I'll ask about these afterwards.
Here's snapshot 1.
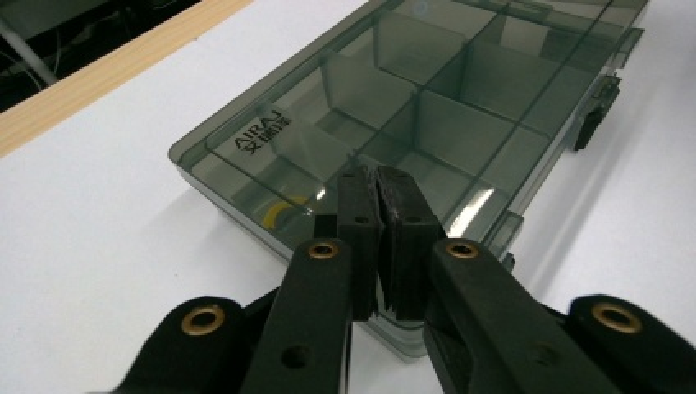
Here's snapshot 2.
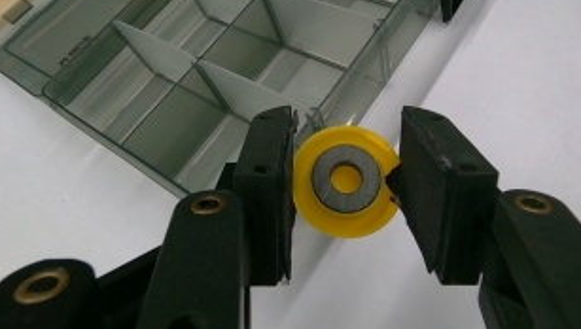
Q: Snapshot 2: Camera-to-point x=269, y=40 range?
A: 21.2 centimetres.
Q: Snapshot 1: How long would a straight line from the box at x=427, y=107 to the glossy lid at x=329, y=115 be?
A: 7.3 centimetres.
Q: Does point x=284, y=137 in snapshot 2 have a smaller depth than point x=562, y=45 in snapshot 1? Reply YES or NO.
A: YES.
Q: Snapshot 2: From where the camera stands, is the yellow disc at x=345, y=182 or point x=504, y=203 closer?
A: Point x=504, y=203.
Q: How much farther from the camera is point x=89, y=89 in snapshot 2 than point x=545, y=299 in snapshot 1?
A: 7.7 centimetres.
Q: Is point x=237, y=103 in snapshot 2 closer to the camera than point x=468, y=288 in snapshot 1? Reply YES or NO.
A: NO.
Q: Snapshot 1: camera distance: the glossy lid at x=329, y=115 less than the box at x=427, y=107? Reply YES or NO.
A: NO.
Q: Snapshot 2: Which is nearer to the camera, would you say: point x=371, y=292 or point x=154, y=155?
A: Point x=371, y=292.
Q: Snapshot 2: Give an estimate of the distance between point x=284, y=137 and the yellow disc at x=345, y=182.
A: 1.8 centimetres.
